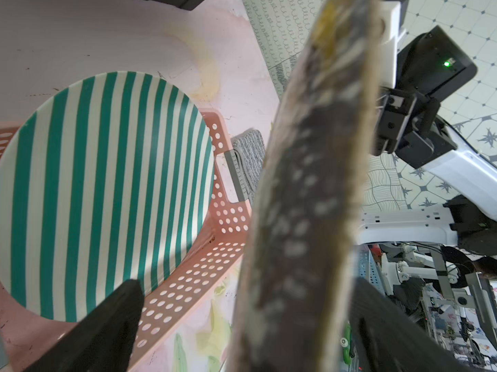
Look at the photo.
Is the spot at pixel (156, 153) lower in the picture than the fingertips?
no
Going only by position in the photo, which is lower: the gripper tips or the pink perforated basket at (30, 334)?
the pink perforated basket at (30, 334)
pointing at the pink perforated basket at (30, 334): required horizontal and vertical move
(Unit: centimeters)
left 19.0; down 13.3
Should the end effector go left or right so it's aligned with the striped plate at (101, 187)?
left
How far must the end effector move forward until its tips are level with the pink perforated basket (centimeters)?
5.6
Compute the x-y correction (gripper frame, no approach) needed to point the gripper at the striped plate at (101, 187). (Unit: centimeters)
left 13.8; down 3.4
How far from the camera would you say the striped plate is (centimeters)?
22.3
